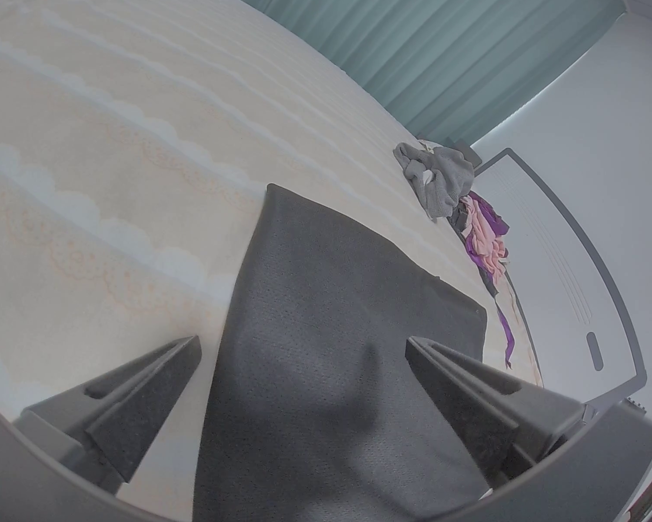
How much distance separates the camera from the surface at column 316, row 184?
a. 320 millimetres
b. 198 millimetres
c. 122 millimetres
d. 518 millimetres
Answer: b
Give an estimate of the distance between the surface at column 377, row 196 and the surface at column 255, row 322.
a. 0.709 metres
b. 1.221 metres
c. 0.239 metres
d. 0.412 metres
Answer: c
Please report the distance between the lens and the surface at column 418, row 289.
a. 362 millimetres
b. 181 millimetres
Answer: b
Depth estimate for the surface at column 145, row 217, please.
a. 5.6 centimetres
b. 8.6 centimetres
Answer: b
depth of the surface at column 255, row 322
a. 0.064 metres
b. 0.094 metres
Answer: b
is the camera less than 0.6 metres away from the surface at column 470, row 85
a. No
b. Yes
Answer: a
